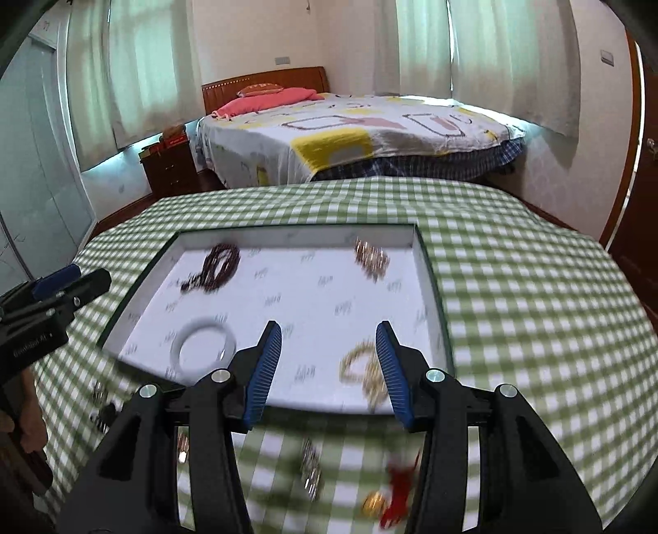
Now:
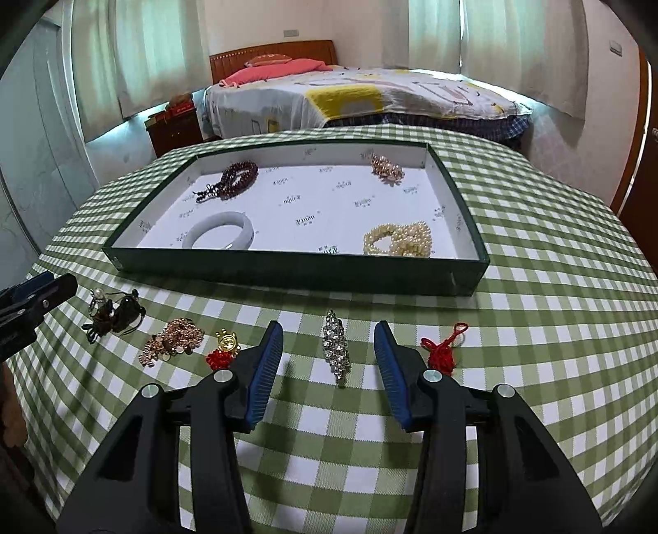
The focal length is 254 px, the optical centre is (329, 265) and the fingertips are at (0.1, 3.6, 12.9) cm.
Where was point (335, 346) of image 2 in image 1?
[311, 474]
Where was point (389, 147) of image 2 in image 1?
[374, 230]
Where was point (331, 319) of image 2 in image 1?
[308, 449]
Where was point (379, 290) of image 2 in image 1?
[353, 417]
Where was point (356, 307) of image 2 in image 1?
[331, 433]
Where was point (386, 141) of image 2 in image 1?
[370, 224]
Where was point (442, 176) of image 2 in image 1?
[427, 272]
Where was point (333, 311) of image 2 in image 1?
[310, 439]
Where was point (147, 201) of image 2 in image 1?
[134, 288]
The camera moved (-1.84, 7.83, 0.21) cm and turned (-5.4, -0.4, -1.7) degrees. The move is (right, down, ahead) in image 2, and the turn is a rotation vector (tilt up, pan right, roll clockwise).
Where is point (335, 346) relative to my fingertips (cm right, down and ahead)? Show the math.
Same point in image 1: (311, 474)
Lens distortion: too large to triangulate
Estimated depth ≈ 13.7 cm
Right of the camera ≈ 0.3 cm
Down from the camera ≈ 4.6 cm
From the fingertips = (right, down, depth) − fingertips = (0.3, 4.6, 13.7) − (0.1, 3.6, 12.9) = (0.2, 1.0, 0.8) cm
Between the fingers? maybe
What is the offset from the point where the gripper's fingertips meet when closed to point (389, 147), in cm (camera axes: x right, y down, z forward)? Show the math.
Same point in image 1: (374, 230)
Lens distortion: too large to triangulate
Estimated depth ≈ 28.2 cm
Right of the camera ≈ 7.4 cm
Down from the camera ≈ -14.5 cm
From the fingertips = (right, down, depth) − fingertips = (7.4, -14.5, 28.2) − (0.1, 3.6, 12.9) = (7.3, -18.1, 15.3) cm
Between the fingers? no
